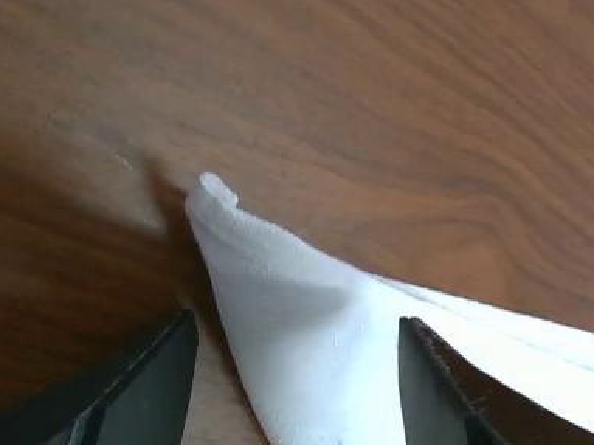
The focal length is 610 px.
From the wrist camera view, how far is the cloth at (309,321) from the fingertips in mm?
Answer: 17 mm
